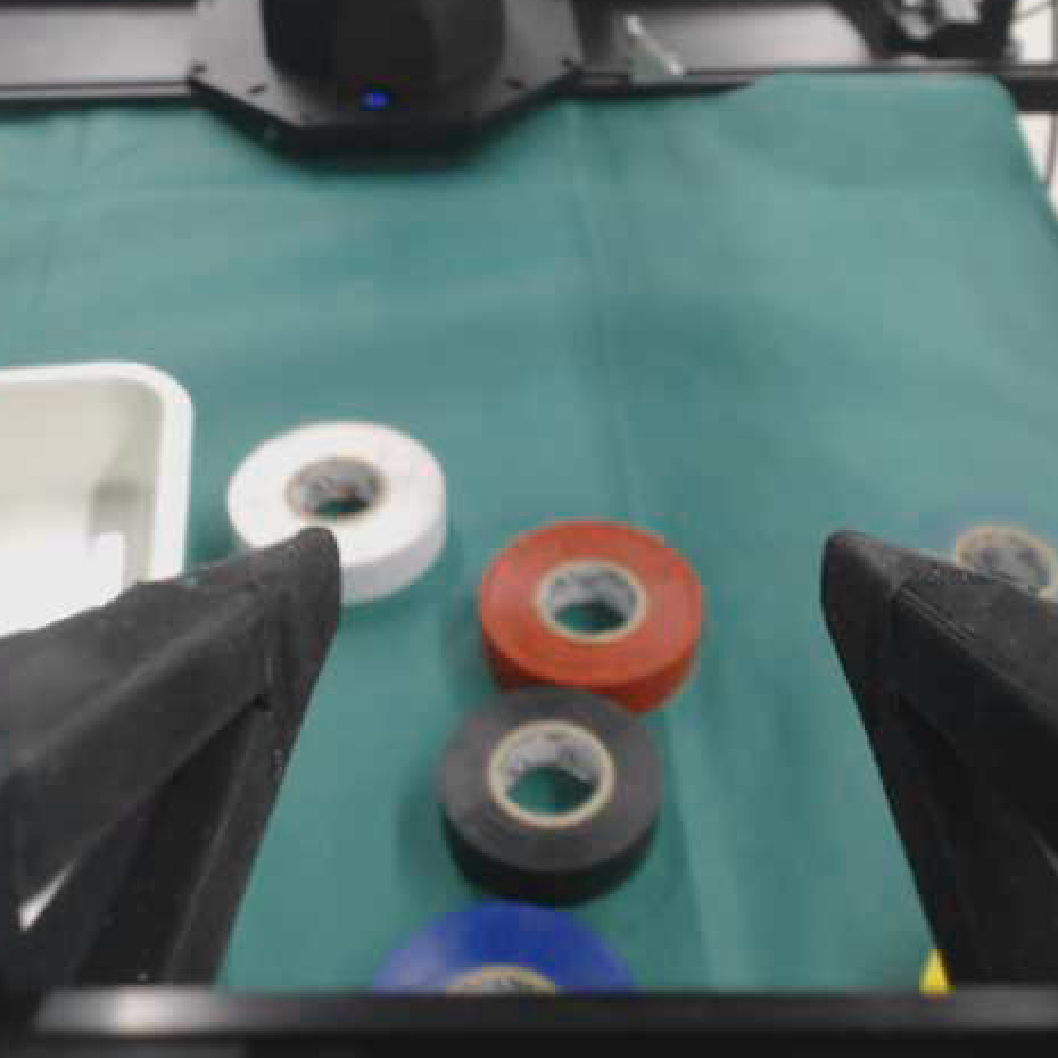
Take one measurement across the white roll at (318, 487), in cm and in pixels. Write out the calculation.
True size ~ 8.0 cm
Edges: (254, 451), (437, 554)
Size in the image = sqrt((437 - 254)**2 + (554 - 451)**2) = 210 px
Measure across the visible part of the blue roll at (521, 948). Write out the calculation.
True size ~ 5.6 cm
Edges: (399, 948), (608, 948)
Size in the image = 608 - 399 = 209 px
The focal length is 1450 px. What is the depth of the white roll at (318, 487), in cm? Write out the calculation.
Depth = focal length * true size / size in the image = 1450 * 8.0 / 210 = 55.2 cm
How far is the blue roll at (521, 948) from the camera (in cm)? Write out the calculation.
Depth = focal length * true size / size in the image = 1450 * 5.6 / 209 = 38.9 cm
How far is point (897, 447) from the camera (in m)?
0.577
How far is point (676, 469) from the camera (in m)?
0.562
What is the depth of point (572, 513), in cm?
54.2
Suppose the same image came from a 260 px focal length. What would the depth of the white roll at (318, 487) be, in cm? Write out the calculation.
Depth = focal length * true size / size in the image = 260 * 8.0 / 210 = 9.9 cm
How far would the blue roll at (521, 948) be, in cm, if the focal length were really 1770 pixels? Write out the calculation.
Depth = focal length * true size / size in the image = 1770 * 5.6 / 209 = 47.4 cm
